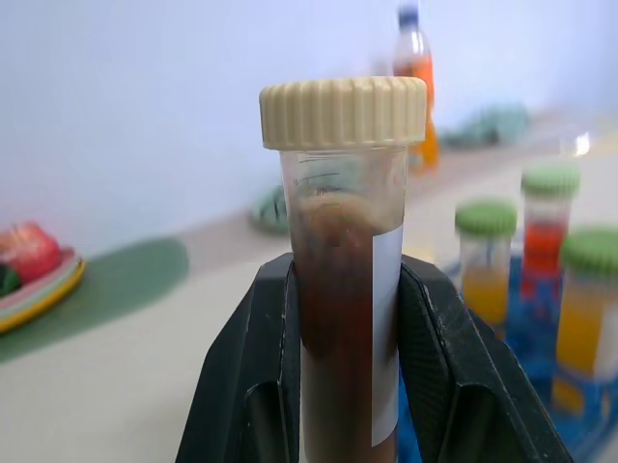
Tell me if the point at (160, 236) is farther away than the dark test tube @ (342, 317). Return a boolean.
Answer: True
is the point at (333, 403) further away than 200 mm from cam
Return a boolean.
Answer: False
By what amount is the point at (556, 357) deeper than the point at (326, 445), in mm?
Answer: 113
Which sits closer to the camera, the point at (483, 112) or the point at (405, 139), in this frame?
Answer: point at (405, 139)
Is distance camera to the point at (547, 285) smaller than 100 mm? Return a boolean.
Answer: False
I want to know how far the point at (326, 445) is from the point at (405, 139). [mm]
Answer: 75
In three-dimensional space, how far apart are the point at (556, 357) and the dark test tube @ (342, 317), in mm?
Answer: 187
